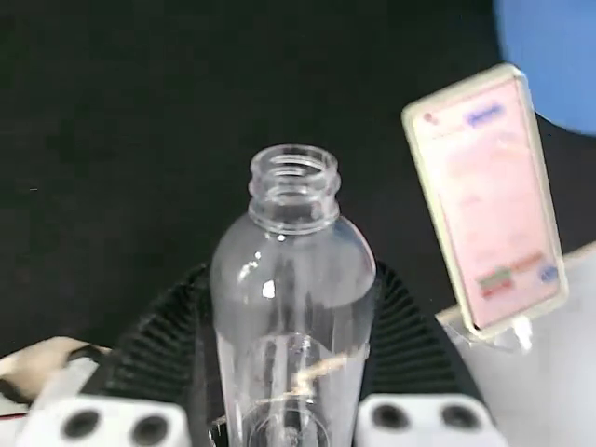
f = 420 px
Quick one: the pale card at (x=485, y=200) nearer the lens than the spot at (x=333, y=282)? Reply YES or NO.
NO
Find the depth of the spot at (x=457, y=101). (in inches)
I'd say 9.8 in.
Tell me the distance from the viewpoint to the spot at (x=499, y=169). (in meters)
The depth is 0.263 m.
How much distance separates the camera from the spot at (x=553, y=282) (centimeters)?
29.1 cm, roughly.
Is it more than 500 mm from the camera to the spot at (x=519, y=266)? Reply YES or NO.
NO
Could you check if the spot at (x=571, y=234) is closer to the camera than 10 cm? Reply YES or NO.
NO
